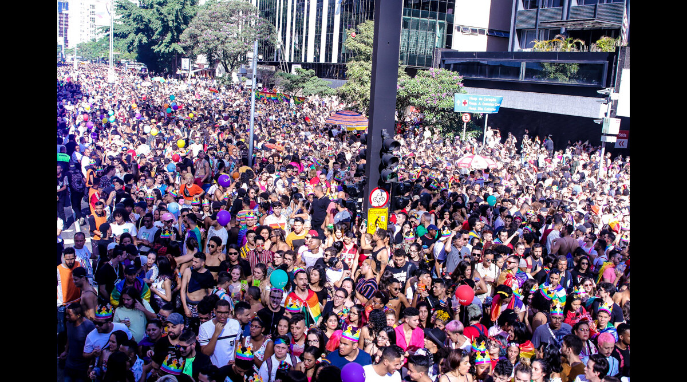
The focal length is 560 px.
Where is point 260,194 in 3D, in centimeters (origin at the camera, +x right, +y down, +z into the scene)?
(-160, 7, 1068)

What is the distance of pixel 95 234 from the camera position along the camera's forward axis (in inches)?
339

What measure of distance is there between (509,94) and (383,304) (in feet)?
89.4

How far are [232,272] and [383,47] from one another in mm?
4624

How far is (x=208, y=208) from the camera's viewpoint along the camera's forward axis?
10.3 m

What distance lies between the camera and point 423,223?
32.3 feet

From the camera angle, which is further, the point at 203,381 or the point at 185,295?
the point at 185,295

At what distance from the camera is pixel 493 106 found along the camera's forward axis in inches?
853

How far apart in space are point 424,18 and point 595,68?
20.3m

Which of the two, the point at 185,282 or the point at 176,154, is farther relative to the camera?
the point at 176,154

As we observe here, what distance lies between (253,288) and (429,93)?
69.8 ft

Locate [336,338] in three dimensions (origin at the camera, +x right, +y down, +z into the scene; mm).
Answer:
(-65, 1463, 5531)

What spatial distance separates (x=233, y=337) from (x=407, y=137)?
833 inches

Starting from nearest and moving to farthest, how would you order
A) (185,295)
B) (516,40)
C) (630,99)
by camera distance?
1. (630,99)
2. (185,295)
3. (516,40)

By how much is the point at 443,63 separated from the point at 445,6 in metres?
9.59

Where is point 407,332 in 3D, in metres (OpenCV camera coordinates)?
(0.66, 1.46, 5.73)

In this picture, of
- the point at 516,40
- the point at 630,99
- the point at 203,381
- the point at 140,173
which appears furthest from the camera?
the point at 516,40

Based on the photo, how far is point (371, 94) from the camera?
32.0 feet

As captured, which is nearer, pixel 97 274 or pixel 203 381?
pixel 203 381

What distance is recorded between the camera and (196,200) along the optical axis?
36.3ft

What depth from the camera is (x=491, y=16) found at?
145ft

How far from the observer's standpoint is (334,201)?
10172mm

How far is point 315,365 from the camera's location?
5.10 m
